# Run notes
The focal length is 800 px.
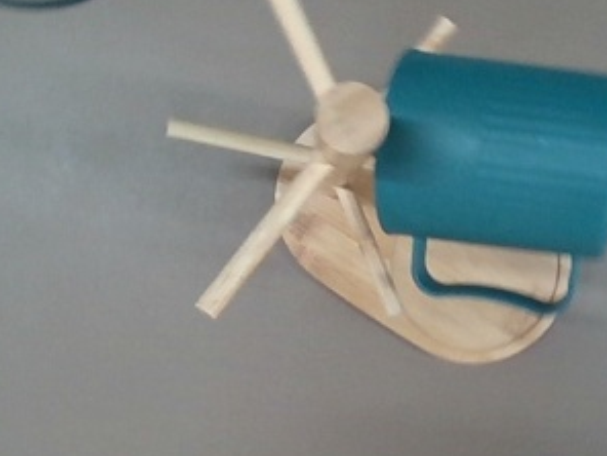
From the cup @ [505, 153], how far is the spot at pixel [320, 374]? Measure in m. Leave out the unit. 0.29
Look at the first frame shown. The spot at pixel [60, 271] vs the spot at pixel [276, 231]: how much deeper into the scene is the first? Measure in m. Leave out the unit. 0.26
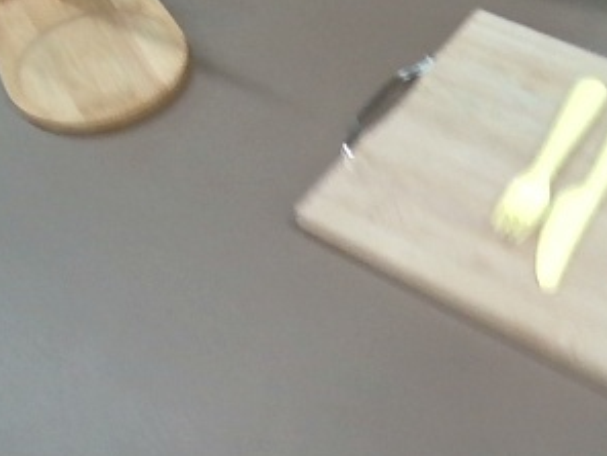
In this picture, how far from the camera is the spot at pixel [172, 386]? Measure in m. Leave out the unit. 0.46
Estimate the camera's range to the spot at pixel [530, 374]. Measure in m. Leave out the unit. 0.44
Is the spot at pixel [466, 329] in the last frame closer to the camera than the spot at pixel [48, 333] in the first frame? yes
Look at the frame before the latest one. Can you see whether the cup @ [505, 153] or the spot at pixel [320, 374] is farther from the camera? spot at pixel [320, 374]
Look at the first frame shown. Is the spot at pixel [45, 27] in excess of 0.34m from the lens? yes
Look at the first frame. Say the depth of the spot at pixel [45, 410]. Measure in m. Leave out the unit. 0.56
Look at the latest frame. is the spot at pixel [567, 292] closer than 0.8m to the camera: yes
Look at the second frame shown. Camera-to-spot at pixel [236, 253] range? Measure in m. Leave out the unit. 0.51
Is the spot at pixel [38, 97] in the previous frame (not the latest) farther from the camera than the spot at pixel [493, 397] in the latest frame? yes
